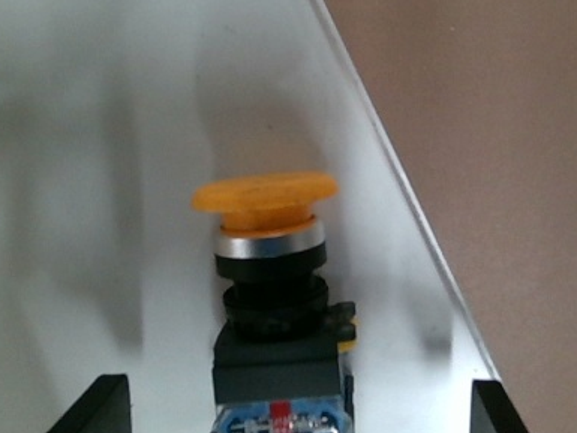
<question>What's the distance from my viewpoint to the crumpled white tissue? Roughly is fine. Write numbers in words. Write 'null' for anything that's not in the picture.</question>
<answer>null</answer>
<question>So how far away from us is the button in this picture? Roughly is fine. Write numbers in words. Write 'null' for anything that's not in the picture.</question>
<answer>Six inches.</answer>
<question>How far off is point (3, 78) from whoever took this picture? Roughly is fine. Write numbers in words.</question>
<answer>Seven inches.</answer>
